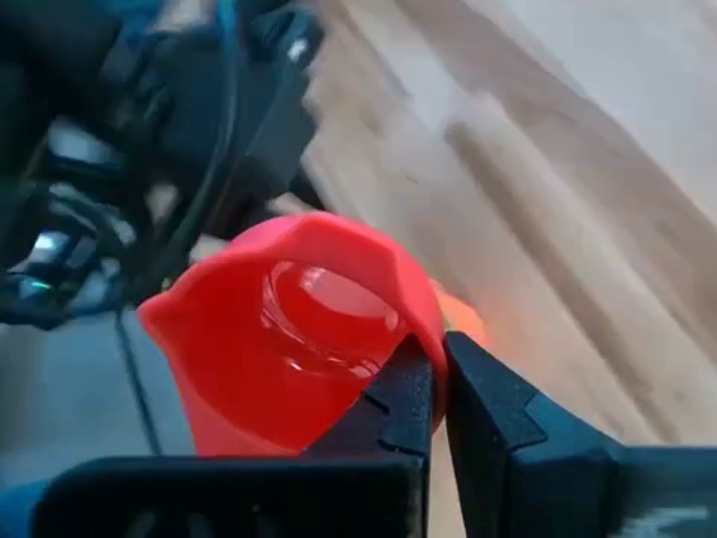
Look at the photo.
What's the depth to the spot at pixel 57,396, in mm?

2728 millimeters

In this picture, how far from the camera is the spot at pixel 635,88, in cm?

26.3 centimeters

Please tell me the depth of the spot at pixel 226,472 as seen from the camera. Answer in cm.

3.4 centimeters

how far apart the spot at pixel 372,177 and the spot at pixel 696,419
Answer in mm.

262 millimeters

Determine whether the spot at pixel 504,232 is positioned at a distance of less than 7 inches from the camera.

Nope

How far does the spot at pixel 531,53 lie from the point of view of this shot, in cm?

30.3 centimeters

